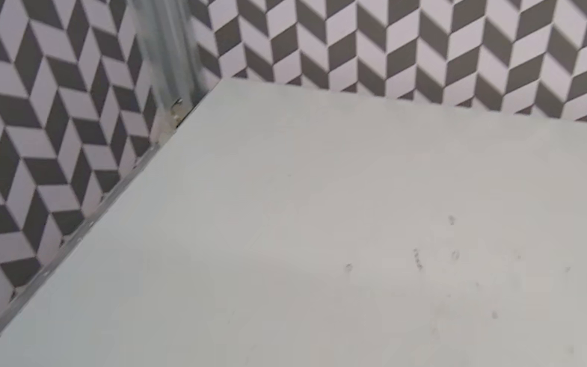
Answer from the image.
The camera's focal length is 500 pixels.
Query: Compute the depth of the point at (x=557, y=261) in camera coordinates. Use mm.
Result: Around 281 millimeters.
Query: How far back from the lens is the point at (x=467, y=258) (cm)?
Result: Around 28.9 centimeters.
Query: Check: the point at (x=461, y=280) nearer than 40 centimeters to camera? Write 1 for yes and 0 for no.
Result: 1
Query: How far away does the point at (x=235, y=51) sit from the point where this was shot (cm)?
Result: Around 48.7 centimeters.
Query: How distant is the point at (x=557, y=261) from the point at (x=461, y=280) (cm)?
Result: Around 6.3 centimeters.
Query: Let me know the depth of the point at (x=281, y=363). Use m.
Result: Around 0.243 meters.
